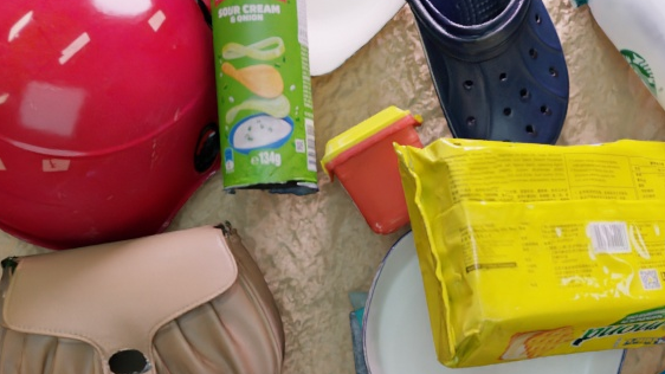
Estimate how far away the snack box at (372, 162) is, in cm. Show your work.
Endpoints: (387, 107), (387, 234)
Physical size: about 9.5 cm
Size in pixels = 234 - 107 = 127 px
Focal length: about 1090 px
Distance from the camera = focal length * physical size / size in pixels = 1090 * 9.5 / 127 = 81.5 cm
